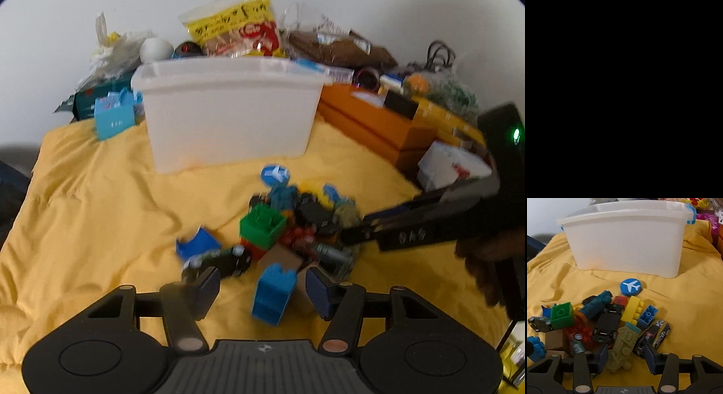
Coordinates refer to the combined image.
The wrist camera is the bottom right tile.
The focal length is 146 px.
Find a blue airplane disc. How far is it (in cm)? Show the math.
Position in the image: (630, 286)
Endpoints: (620, 288), (641, 286)
Size in pixels = √((641 − 620)² + (288 − 286)²) = 21 px
Real size ≈ 3.9 cm
Distance = focal length × real size / size in pixels = 146 × 3.9 / 21 = 27.1 cm
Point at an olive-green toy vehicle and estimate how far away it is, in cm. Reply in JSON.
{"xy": [623, 347], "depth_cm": 16.7}
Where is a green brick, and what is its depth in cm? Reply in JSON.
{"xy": [561, 315], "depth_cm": 18.6}
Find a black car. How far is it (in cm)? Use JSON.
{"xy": [607, 324], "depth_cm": 18.8}
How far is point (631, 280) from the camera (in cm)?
26.7
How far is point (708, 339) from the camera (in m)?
0.18
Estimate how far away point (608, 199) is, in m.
0.52
